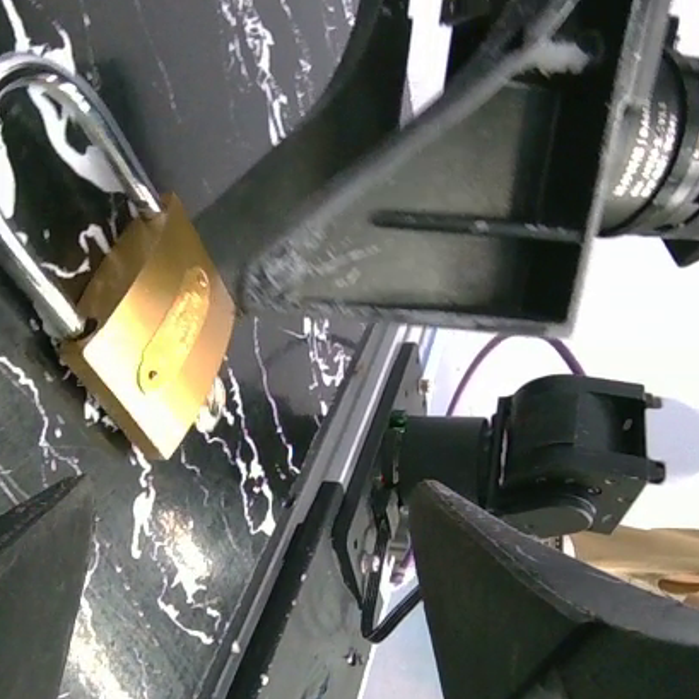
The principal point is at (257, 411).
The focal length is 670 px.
(1) With x right, y down, z forward as the camera axes, give the position of the silver shackle relative to the gripper's fingertips in millimeters.
Solution: (-54, -99, 6)
(2) Suppose the camera sits at the origin with axes x right, y down, z forward. Where, in millimeters, is the small rectangular brass padlock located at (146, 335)?
Solution: (-32, -22, 192)
